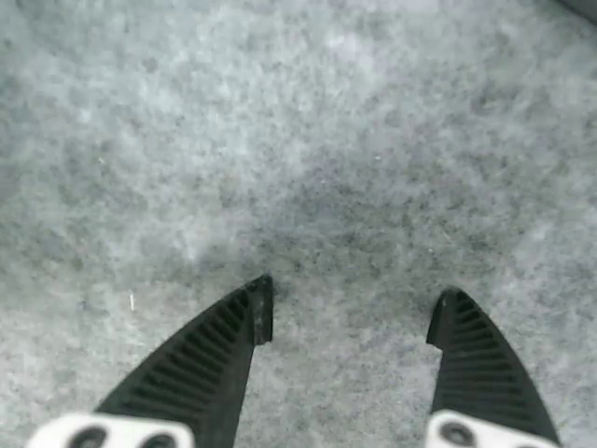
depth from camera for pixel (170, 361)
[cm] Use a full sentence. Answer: Along the camera's viewing axis, pixel (170, 361) is 8.7 cm out.
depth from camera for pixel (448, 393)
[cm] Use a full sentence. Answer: Along the camera's viewing axis, pixel (448, 393) is 9.2 cm out.
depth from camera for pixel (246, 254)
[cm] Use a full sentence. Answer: Along the camera's viewing axis, pixel (246, 254) is 11.6 cm out.
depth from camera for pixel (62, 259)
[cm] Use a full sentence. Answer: Along the camera's viewing axis, pixel (62, 259) is 11.5 cm out.
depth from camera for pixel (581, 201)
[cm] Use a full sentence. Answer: Along the camera's viewing axis, pixel (581, 201) is 11.2 cm out.
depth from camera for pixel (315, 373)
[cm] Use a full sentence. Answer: Along the camera's viewing axis, pixel (315, 373) is 13.1 cm out.
